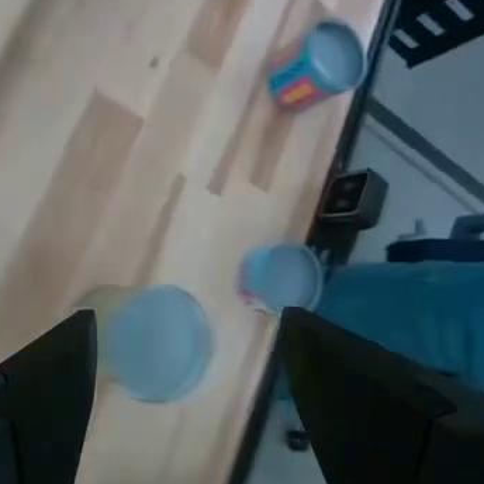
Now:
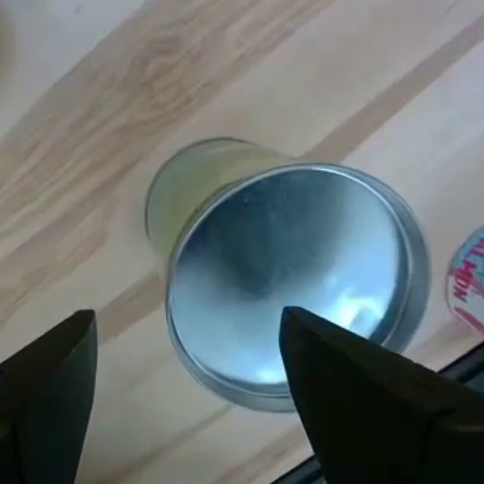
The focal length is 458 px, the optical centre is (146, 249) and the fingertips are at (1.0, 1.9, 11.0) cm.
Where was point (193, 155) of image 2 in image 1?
[92, 303]
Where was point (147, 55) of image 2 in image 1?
[33, 267]
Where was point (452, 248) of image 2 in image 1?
[233, 281]
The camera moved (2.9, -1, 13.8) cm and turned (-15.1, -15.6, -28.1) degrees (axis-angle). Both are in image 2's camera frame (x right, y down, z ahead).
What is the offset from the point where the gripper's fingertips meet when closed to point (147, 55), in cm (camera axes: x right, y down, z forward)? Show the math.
In image 1: (33, 267)
Lens distortion: small
With the camera's turn undone = (33, 267) rotated by (15.1, 15.6, 28.1) degrees = (189, 124)
Disparity in y = 124 - 55 = 69 px
Pixels from centre = 124 - 249 = -125 px
Depth = (focal length · move down - pixels from centre · move ahead) / disparity = (458 · (-1) - (-125) · 13.8) / 69 = (-458 - (-1725)) / 69 = 1267 / 69 = 18.4 cm
Right of the camera = (x - centre x) · depth / focal length = (147 - 146) · 18.4 / 458 = 0.0 cm
Down from the camera = (y - centre y) · depth / focal length = (55 - 249) · 18.4 / 458 = -7.8 cm
Offset = (right, down, depth) - fingertips = (0.0, -7.8, 18.4) - (1.0, 1.9, 11.0) = (-1.0, -9.7, 7.4) cm
Between the fingers? no
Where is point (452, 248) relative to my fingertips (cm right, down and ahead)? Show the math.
In image 1: (233, 281)
Lens distortion: small
With the camera's turn undone = (233, 281) rotated by (15.1, 15.6, 28.1) degrees = (371, 234)
Disparity in x = 371 - 452 = -81 px
Pixels from centre = 371 - 146 = 225 px
Depth = (focal length · move right - pixels from centre · move ahead) / disparity = (458 · 2.9 - 225 · 13.8) / (-81) = (1328.2 - 3105) / (-81) = -1776.8 / (-81) = 21.9 cm
Right of the camera ≈ 14.8 cm
Down from the camera ≈ -0.1 cm
Offset = (right, down, depth) - fingertips = (14.8, -0.1, 21.9) - (1.0, 1.9, 11.0) = (13.8, -2.0, 10.9) cm
Between the fingers? no
